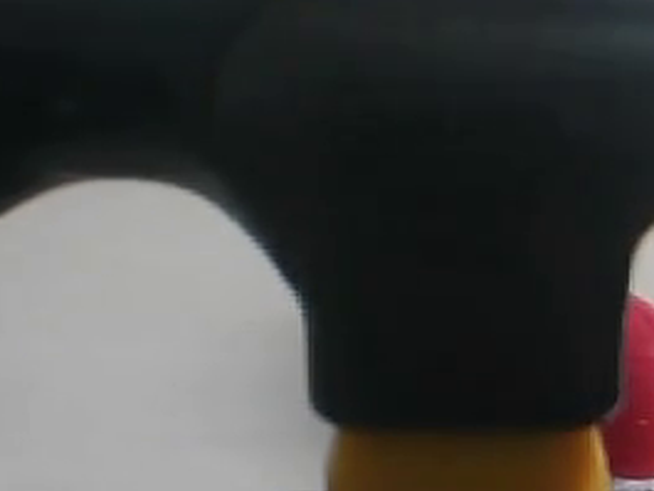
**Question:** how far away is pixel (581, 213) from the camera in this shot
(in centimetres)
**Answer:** Depth: 8.8 cm.

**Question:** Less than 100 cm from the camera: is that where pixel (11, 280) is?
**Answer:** yep

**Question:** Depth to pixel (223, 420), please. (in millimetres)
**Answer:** Looks like 450 mm.

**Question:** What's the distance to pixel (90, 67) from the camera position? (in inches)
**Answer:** I'd say 3.5 in.

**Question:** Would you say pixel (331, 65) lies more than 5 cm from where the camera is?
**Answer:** yep

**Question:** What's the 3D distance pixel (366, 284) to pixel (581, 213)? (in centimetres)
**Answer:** The distance is about 1.7 cm.

